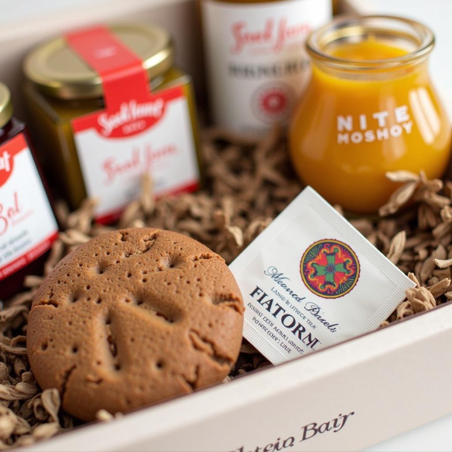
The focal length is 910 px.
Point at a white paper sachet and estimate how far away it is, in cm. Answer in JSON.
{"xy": [314, 282], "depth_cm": 31.3}
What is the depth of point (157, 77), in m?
0.369
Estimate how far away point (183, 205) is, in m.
0.371
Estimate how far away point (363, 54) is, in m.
0.353
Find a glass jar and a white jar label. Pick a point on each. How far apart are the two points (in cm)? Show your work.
Glass jar: pixel (136, 140), depth ≈ 37.1 cm
White jar label: pixel (130, 129), depth ≈ 36.7 cm
Offset across the image ≈ 0.5 cm
Depth offset = 37.1 - 36.7 = 0.4 cm
Straight-line distance = sqrt(offset across the image^2 + depth offset^2) = sqrt(0.5^2 + 0.4^2) = 0.6 cm
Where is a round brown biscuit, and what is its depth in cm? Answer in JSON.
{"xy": [133, 322], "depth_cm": 29.0}
